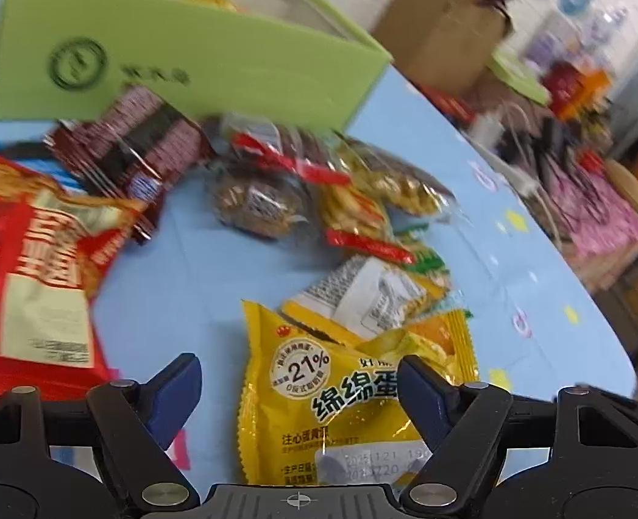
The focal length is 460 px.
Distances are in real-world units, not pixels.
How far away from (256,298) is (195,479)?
0.100 meters

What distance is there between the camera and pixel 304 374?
0.172 m

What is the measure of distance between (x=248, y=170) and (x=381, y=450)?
0.530 ft

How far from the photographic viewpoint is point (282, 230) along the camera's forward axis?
0.842ft

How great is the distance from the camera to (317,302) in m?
0.223

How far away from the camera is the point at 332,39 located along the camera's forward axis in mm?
291

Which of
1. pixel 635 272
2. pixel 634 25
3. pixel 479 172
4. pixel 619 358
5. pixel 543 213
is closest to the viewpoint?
pixel 619 358

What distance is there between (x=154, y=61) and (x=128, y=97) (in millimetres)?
48

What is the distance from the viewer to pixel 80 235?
0.159 metres

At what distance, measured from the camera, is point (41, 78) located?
0.210 meters

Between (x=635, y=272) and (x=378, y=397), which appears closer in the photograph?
(x=378, y=397)

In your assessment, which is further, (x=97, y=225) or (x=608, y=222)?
(x=608, y=222)

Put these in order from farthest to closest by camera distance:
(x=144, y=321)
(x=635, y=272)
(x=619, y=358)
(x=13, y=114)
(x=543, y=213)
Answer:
(x=635, y=272) > (x=543, y=213) > (x=619, y=358) > (x=13, y=114) > (x=144, y=321)

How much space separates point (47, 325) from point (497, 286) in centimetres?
33.8

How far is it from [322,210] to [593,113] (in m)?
1.844

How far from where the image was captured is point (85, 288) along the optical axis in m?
0.163

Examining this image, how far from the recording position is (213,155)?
9.76 inches

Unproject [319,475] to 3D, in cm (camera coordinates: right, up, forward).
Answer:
(0.1, -7.7, 15.1)

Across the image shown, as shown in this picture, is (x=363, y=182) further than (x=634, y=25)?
No

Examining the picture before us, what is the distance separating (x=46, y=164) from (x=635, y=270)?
9.802ft

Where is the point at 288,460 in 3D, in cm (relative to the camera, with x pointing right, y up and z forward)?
(-1.1, -7.3, 15.4)

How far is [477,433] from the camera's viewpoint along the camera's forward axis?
0.077 meters

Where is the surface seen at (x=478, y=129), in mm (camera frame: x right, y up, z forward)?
(333, 268, 878)
